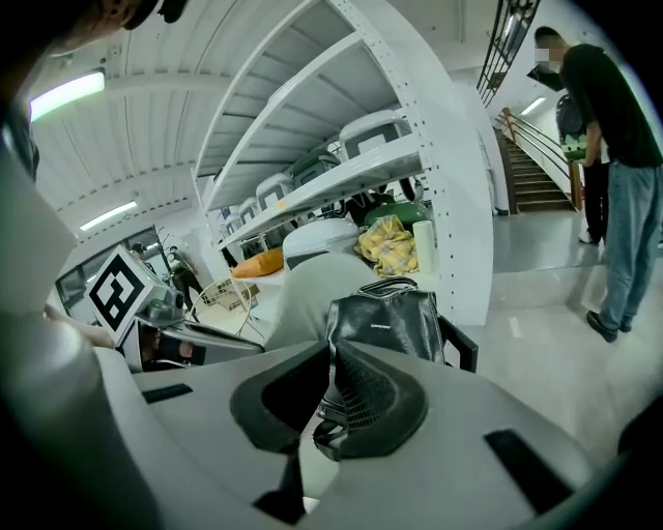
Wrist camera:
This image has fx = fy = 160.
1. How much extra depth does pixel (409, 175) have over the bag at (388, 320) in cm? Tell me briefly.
Looks like 50.9 centimetres.
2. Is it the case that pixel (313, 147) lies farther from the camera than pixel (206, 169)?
No
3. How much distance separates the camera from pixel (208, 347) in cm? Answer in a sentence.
The depth is 11.2 centimetres.
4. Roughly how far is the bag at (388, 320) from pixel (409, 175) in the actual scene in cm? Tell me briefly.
About 89.4 centimetres, straight-line.
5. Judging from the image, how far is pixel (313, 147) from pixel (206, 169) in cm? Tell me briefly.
Close to 120.0 centimetres.
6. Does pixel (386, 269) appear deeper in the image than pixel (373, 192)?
No
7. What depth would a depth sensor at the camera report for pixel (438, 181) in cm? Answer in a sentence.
Pixel (438, 181) sits about 32.5 centimetres away.
